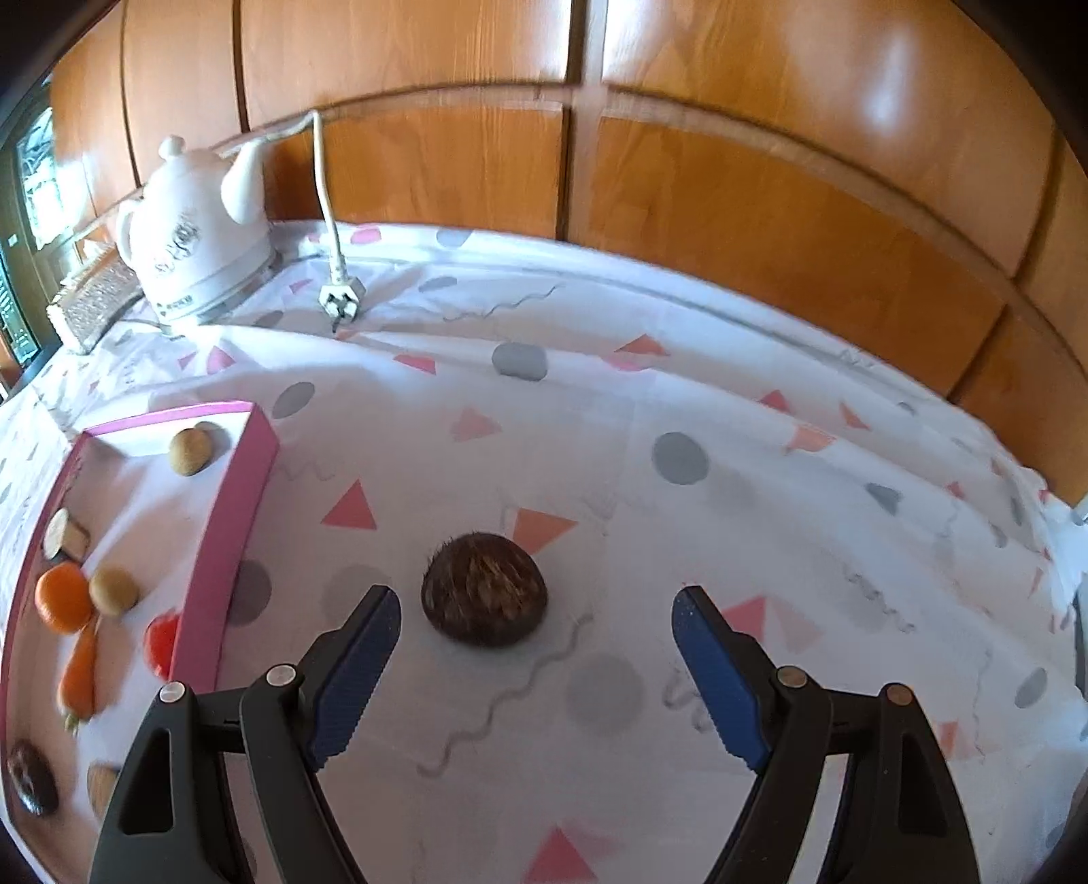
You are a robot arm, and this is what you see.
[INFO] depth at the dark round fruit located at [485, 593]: 13.8 centimeters
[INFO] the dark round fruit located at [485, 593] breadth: 4.4 centimeters
